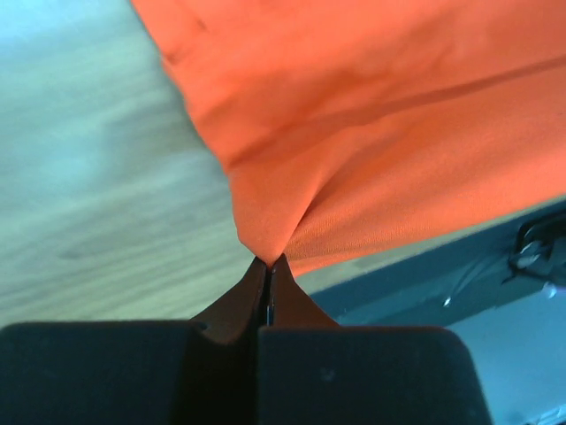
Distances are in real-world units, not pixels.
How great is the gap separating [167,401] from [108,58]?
195 millimetres

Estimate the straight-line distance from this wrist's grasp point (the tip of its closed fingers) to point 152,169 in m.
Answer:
0.11

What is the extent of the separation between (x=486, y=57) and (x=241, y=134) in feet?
0.55

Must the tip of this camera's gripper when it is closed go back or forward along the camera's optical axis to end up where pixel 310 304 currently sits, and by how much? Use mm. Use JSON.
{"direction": "back", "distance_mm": 60}

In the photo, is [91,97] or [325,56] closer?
[91,97]

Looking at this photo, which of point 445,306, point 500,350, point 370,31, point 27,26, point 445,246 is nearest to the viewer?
point 27,26

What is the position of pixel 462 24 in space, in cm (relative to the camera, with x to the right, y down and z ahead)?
(11.2, -12.2, 21.7)

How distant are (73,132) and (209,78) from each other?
0.08m

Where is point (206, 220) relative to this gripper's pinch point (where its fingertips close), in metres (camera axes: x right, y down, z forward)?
(-0.049, -0.014, 0.092)

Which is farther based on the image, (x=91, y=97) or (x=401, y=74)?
(x=401, y=74)

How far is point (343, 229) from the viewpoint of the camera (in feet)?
0.50

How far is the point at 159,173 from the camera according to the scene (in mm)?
215

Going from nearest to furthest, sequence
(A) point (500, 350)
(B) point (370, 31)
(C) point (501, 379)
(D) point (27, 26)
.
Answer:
1. (D) point (27, 26)
2. (B) point (370, 31)
3. (A) point (500, 350)
4. (C) point (501, 379)

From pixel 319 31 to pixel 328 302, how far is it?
0.23 metres

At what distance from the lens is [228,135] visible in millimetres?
211

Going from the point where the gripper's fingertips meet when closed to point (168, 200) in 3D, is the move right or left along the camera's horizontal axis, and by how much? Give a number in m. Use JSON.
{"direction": "left", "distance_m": 0.071}

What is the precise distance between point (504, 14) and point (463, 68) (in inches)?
1.62

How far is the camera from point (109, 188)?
8.30 inches

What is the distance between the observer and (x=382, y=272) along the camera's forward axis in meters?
0.32

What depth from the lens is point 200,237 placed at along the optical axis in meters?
0.25

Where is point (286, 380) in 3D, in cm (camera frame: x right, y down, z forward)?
(0.0, 1.4, 3.0)

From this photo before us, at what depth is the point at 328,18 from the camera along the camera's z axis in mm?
194

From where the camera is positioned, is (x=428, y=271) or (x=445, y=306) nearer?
(x=428, y=271)

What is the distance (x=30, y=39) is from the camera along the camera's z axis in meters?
0.17

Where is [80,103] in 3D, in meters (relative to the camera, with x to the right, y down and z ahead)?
(-0.110, -0.061, 0.184)

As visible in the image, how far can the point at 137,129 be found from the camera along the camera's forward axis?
0.653ft

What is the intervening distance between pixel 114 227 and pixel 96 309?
7.3 cm
